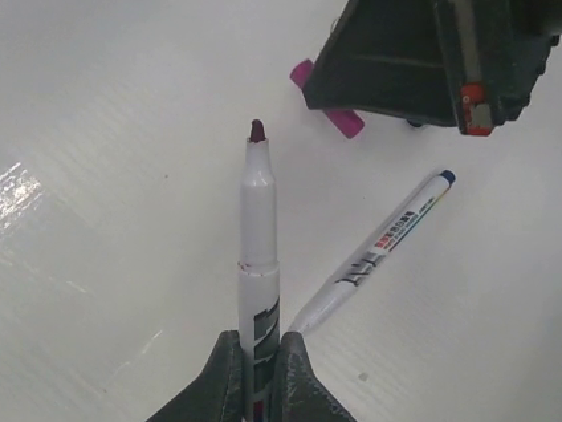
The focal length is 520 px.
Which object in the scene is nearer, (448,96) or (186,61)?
(448,96)

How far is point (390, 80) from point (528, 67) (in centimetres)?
5.8

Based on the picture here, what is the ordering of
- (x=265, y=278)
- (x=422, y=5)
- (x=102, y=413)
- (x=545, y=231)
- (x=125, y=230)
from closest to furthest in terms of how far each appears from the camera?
1. (x=265, y=278)
2. (x=422, y=5)
3. (x=102, y=413)
4. (x=125, y=230)
5. (x=545, y=231)

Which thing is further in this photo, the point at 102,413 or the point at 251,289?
the point at 102,413

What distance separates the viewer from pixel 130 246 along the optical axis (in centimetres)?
23.3

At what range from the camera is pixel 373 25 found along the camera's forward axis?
0.20m

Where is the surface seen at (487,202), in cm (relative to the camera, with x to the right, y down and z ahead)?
(12.2, -0.5, 30.3)

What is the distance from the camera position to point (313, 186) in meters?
0.27

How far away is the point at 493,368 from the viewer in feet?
0.90

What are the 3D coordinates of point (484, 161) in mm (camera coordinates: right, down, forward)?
(123, -30, 311)

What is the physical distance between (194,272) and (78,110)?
9.1cm

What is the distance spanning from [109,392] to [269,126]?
149 mm

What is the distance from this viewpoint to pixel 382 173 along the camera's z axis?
11.23 inches

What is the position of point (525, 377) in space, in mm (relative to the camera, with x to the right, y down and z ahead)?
(138, 93, 278)

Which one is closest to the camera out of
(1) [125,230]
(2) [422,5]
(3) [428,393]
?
(2) [422,5]

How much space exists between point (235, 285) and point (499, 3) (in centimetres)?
15.7

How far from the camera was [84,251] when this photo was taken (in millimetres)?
226

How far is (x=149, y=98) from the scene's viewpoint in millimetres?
256

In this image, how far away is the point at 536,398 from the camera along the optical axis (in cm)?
27.7

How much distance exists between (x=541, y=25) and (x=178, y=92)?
6.61 inches

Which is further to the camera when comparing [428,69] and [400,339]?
[400,339]

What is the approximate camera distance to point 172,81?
0.26m

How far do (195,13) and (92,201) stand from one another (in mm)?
114
